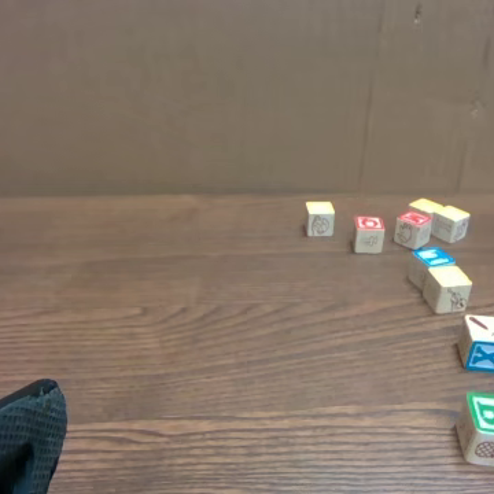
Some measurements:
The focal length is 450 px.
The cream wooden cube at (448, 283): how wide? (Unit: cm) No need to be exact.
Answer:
4 centimeters
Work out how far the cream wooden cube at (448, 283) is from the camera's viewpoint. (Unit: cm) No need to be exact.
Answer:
39 centimeters
